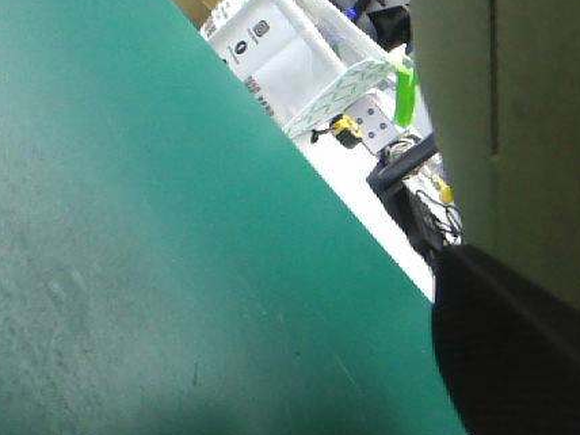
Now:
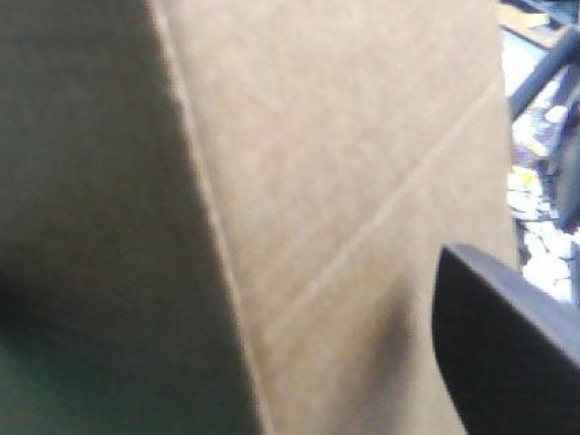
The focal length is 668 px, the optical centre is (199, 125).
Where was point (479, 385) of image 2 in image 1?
on the gripper
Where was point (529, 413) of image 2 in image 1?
on the gripper
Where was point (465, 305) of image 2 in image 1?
on the gripper
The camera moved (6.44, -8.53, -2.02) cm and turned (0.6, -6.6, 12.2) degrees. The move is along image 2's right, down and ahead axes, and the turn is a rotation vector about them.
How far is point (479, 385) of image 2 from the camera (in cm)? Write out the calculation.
In image 1: it moves with the camera, so can't triangulate
Depth by eye ≈ 10.4 cm
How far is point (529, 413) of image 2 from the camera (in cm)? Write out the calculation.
In image 1: it moves with the camera, so can't triangulate
Depth by eye ≈ 9.0 cm
